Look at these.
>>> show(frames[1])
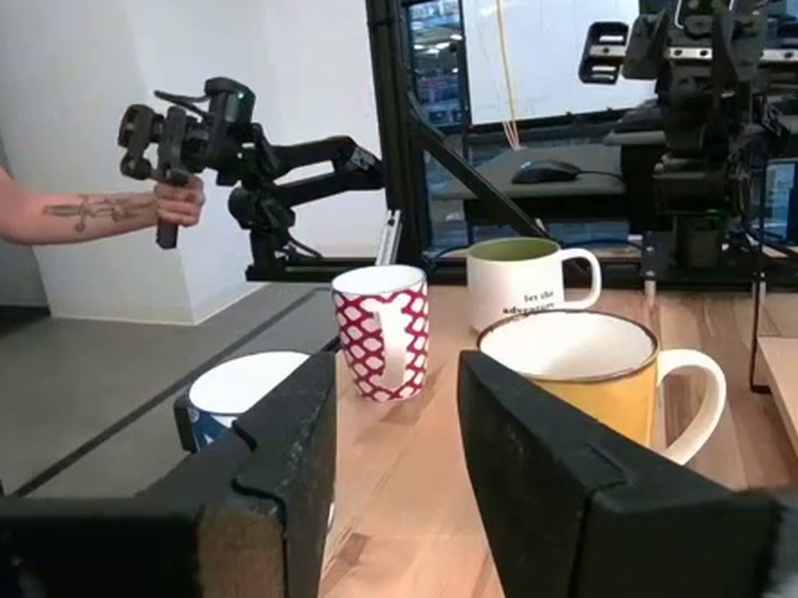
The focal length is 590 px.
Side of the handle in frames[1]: right.
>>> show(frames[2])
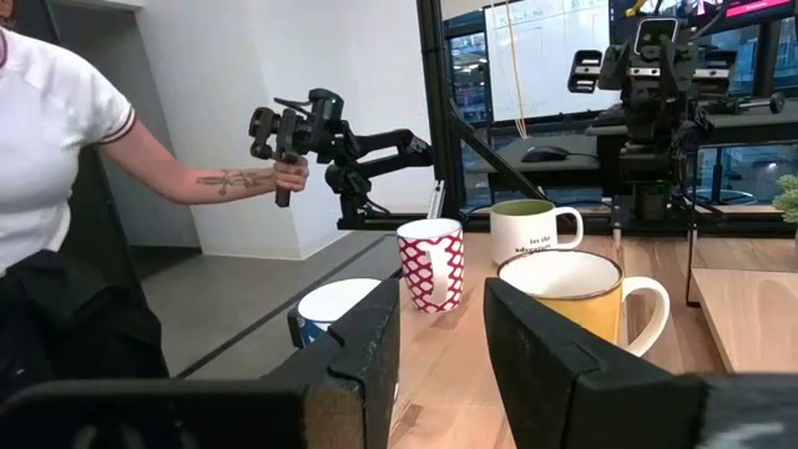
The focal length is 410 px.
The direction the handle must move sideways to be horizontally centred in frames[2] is left.
